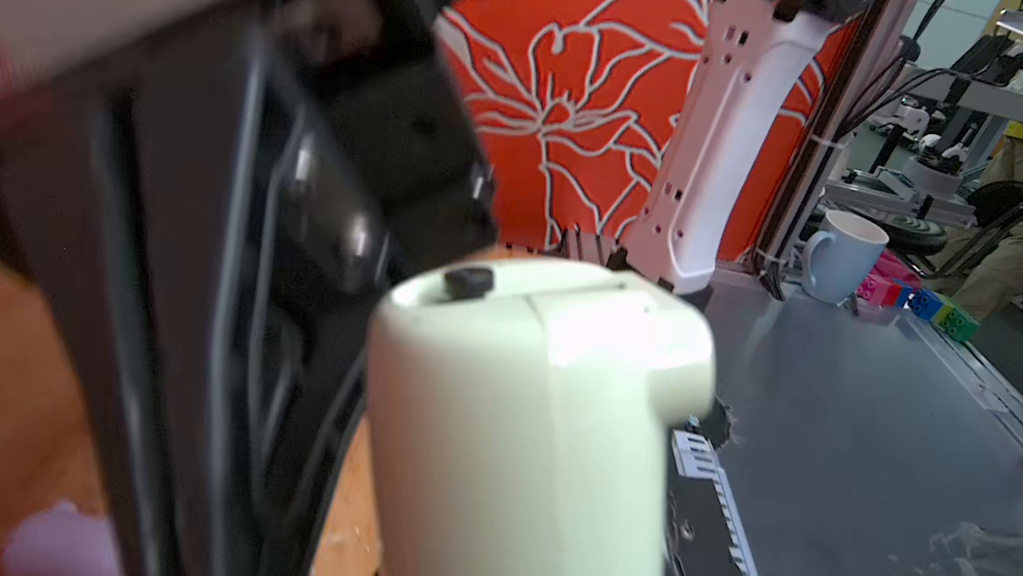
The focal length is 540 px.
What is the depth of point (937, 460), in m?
0.55
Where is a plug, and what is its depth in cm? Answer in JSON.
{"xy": [589, 300], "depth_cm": 6.5}
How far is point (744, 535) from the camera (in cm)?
43.0
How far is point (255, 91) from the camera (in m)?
0.08
